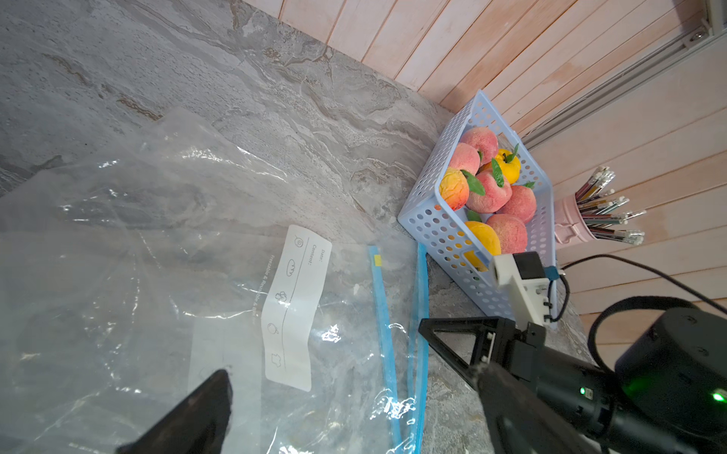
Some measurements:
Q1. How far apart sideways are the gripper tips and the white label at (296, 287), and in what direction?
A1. 2.4 in left.

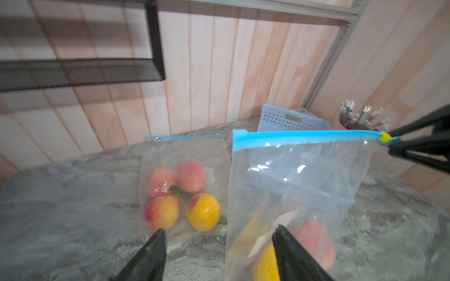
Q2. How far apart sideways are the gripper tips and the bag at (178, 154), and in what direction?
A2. 5.2 in left.

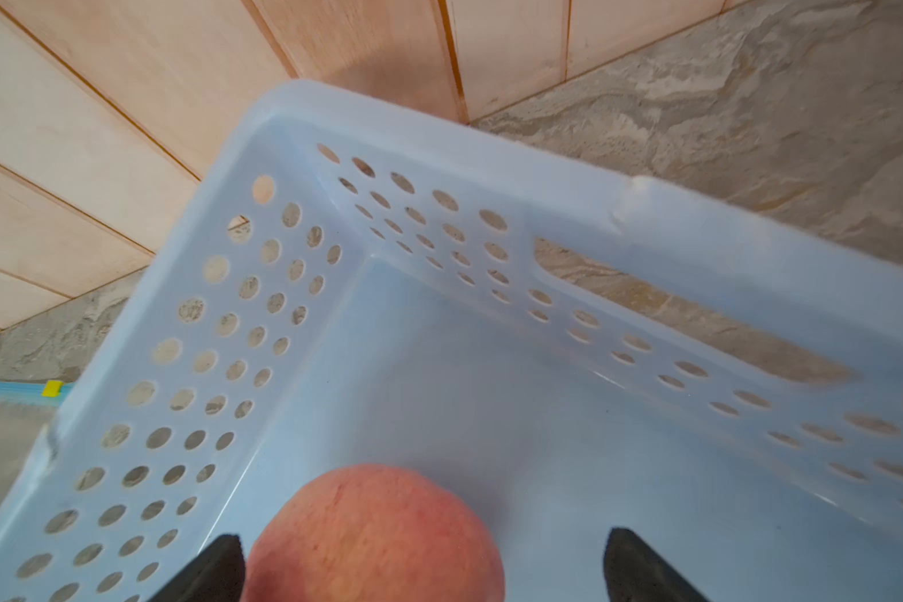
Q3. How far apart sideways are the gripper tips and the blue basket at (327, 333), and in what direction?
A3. 1.7 in left.

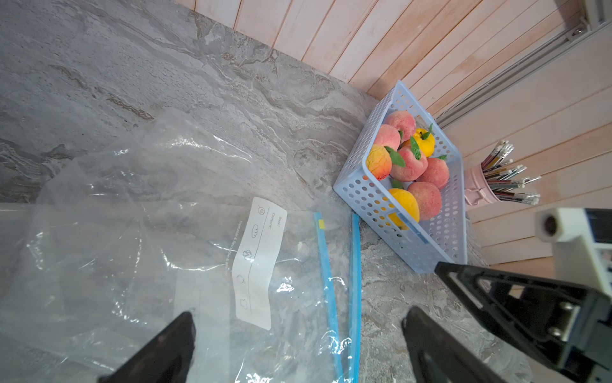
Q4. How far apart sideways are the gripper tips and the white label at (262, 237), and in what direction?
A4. 1.9 in left.

